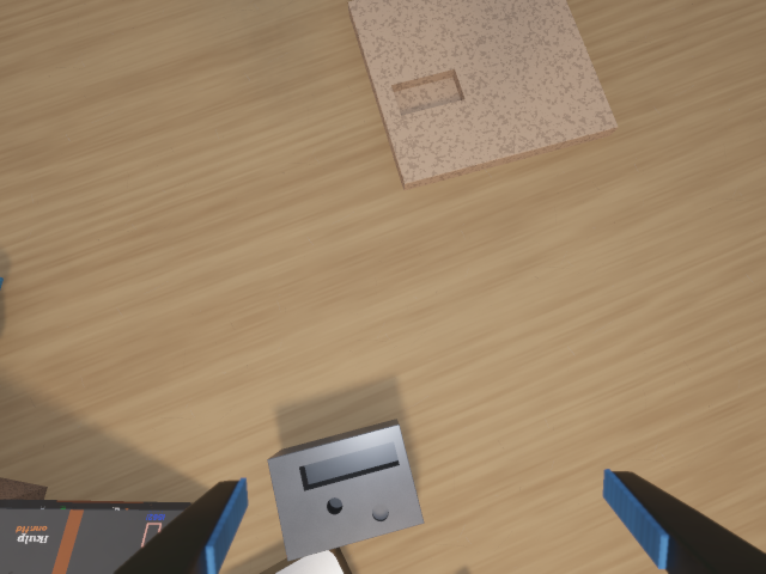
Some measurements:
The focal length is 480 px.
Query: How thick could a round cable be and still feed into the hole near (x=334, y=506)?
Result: 1.0cm.
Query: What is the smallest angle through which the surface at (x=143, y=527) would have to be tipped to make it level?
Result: 34 deg.
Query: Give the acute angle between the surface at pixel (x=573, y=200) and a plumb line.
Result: 90 deg.
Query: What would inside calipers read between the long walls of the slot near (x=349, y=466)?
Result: 1.5cm.
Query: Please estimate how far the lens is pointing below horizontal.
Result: 79 deg.
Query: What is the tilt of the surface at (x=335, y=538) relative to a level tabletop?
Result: 0 deg.
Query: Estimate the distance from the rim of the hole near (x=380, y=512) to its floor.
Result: 0.4cm.
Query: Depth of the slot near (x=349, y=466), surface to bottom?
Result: 2.0cm.
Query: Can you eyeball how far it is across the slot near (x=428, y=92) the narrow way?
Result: 2.8cm.
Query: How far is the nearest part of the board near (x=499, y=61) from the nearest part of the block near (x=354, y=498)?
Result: 17.7cm.
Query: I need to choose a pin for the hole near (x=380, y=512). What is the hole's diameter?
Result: 1.0cm.
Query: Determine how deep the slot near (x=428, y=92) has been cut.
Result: 1.1cm.
